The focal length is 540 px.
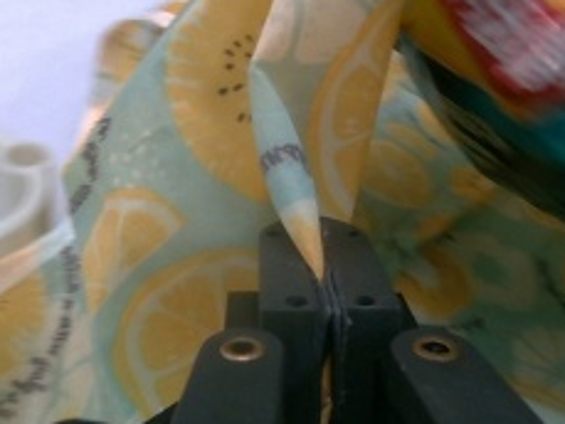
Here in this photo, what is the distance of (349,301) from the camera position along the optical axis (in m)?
0.078

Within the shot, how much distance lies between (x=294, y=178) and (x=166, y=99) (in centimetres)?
3.5

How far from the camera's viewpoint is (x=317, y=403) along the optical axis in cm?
7.8

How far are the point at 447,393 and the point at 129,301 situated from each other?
0.067 m

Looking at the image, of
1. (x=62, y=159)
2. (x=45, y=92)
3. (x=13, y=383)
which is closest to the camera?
(x=13, y=383)

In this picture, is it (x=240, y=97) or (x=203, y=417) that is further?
(x=240, y=97)

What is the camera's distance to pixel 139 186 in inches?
4.30

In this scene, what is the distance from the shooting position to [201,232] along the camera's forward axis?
0.106 m

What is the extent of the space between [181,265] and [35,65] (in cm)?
22.0

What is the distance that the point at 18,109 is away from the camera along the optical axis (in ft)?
0.801

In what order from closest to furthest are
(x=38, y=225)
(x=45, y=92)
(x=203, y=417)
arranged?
(x=203, y=417), (x=38, y=225), (x=45, y=92)

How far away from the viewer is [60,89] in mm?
265

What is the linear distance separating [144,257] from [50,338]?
0.144 ft

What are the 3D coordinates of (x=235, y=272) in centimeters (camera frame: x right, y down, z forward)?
(-0.9, 1.2, 10.6)

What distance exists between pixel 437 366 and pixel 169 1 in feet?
1.190

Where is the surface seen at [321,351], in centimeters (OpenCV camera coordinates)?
(0.6, 2.1, 7.9)

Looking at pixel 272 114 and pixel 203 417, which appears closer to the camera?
pixel 203 417

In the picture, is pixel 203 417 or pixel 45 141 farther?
pixel 45 141

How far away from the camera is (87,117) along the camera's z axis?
25.1 cm

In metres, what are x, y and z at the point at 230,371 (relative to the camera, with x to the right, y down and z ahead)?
(-0.007, 0.020, 0.066)

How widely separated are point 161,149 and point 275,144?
0.026 metres

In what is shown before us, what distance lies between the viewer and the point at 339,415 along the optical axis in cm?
7.7

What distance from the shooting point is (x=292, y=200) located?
94 millimetres
